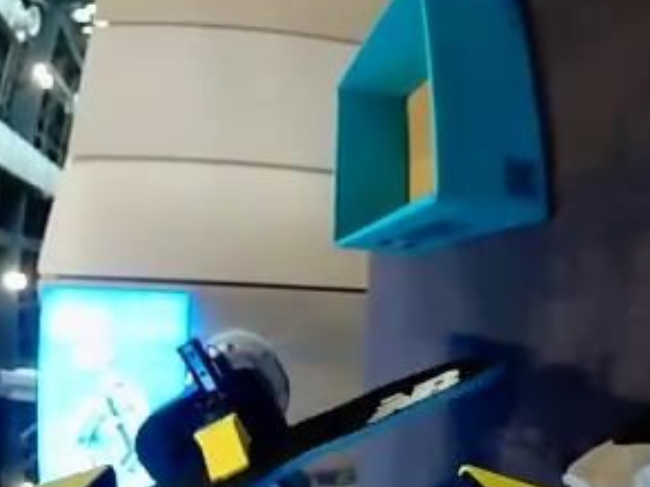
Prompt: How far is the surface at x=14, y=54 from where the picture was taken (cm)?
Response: Roughly 460.8 cm.

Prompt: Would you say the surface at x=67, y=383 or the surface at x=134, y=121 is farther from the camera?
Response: The surface at x=134, y=121 is more distant.

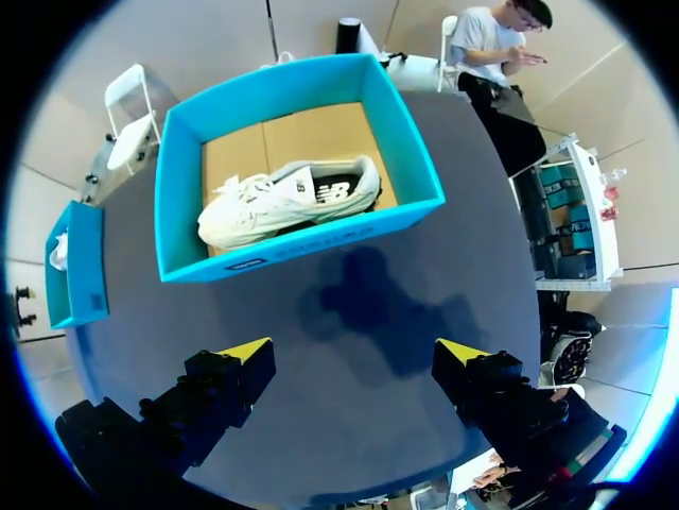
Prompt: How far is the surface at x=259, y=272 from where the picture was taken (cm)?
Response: Roughly 35.3 cm.

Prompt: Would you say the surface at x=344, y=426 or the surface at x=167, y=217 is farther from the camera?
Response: The surface at x=344, y=426 is more distant.

